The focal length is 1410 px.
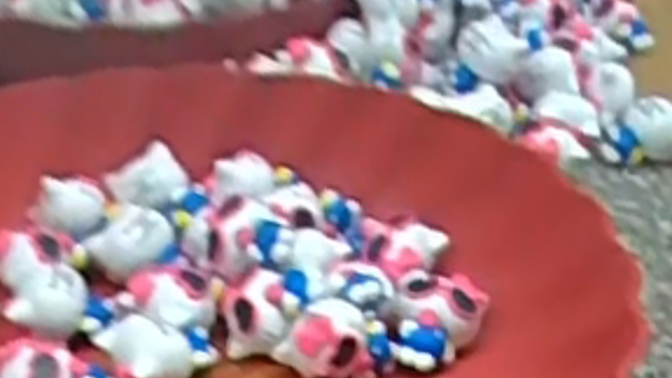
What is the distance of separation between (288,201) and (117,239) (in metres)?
0.056

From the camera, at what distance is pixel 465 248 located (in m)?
0.458

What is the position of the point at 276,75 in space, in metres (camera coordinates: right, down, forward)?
(-0.022, -0.042, 0.524)

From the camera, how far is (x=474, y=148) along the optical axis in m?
0.468

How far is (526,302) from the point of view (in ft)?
1.429

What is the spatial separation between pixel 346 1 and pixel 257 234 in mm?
163

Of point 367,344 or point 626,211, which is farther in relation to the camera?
point 626,211

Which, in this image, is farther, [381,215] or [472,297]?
[381,215]

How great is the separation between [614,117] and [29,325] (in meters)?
0.246

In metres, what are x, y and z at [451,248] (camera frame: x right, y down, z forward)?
(0.038, 0.019, 0.458)

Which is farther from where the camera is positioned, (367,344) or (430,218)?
(430,218)

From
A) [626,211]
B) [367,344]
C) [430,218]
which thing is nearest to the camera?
[367,344]

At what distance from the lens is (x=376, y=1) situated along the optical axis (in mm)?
561

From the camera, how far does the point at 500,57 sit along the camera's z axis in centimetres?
54.1

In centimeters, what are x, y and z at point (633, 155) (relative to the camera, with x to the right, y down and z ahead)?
(11.4, -1.3, 54.0)

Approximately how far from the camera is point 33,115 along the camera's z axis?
49.3 cm

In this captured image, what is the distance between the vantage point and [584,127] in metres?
0.536

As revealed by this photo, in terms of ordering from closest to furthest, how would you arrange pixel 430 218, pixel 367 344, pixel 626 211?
pixel 367 344 → pixel 430 218 → pixel 626 211

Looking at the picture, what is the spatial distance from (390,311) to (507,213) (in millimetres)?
59

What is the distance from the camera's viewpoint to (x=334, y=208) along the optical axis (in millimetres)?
468

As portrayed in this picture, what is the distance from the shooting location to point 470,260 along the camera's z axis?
0.457 meters

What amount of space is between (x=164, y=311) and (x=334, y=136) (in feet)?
0.335

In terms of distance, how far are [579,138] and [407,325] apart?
146 millimetres
